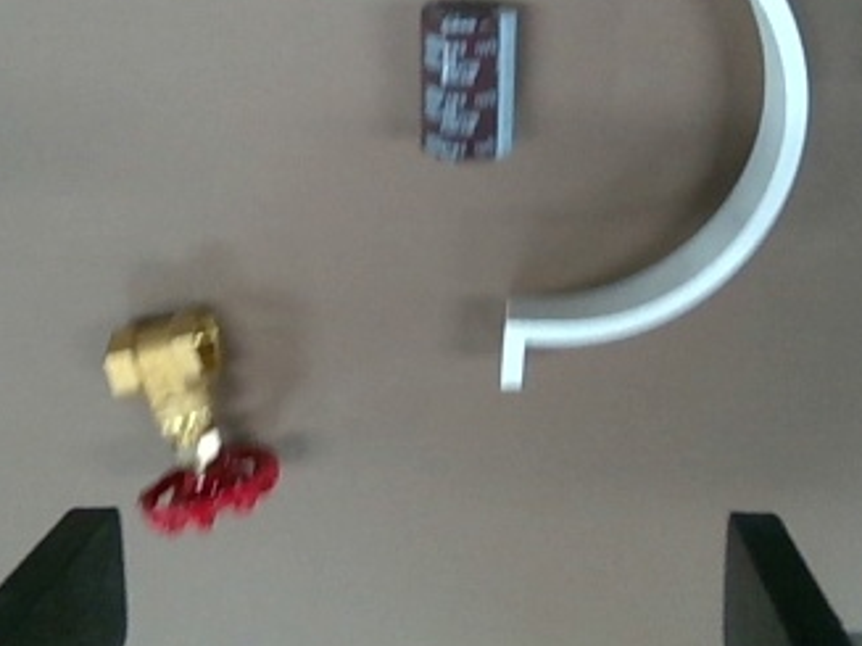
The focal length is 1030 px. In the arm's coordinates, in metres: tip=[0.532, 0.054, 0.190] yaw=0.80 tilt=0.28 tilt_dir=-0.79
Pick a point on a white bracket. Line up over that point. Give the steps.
White bracket: at (778, 135)
Going straight down, the gripper lands at: (459, 153)
Gap right in the picture ≈ 0.103 m
Gap up in the picture ≈ 0.011 m
Picture right, in the arm's axes = (cos(yaw), sin(yaw)) = (cos(0.80), sin(0.80)) = (0.697, 0.717)
Picture up, in the arm's axes = (-sin(yaw), cos(yaw)) = (-0.717, 0.697)
Move = gap right × picture right + gap up × picture up = 0.103 × (0.697, 0.717) + 0.011 × (-0.717, 0.697) = (0.064, 0.082) m
Goal = tip + move = (0.532, 0.054) + (0.064, 0.082) = (0.596, 0.136) m
Distance to move = √(0.064² + 0.082²) = 0.104 m
Lined up to begin with (within 0.02 m)? 0.104 ≥ 0.02, so no
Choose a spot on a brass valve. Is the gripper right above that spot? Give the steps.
Brass valve: at (188, 412)
Going straight down, the gripper lands at: (459, 153)
Gap right in the picture ≈ -0.100 m
Gap up in the picture ≈ -0.090 m
Picture right, in the arm's axes = (cos(yaw), sin(yaw)) = (cos(0.80), sin(0.80)) = (0.697, 0.717)
Picture up, in the arm's axes = (-sin(yaw), cos(yaw)) = (-0.717, 0.697)
Move = gap right × picture right + gap up × picture up = -0.100 × (0.697, 0.717) + (-0.090) × (-0.717, 0.697) = (-0.005, -0.134) m
Goal = tip + move = (0.532, 0.054) + (-0.005, -0.134) = (0.527, -0.080) m
Distance to move = √((-0.005)² + (-0.134)²) = 0.134 m
Lined up (within 0.02 m)? 0.134 ≥ 0.02, so no
